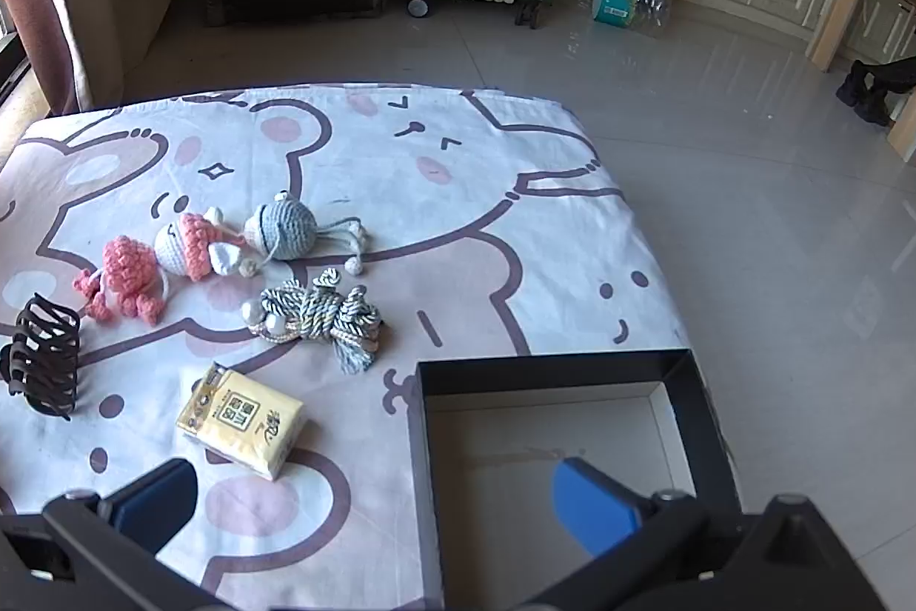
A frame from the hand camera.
Sharing only one half of the picture, right or left, which half would mostly show the grey crochet toy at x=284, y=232?
(A) right (B) left
=> B
If the photo is rotated 180 degrees, on which side of the pink crochet bunny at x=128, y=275 does the grey crochet toy appear, right or left?
(A) left (B) right
=> A
